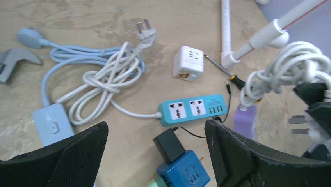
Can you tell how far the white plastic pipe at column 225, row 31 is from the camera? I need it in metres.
roughly 0.494 m
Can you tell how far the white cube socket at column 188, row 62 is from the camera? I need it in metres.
roughly 0.363 m
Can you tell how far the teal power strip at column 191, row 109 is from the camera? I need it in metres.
roughly 0.359 m
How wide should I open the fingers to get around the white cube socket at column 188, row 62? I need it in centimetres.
roughly 7.2 cm
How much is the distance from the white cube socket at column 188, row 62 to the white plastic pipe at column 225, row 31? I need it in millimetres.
roughly 217 mm
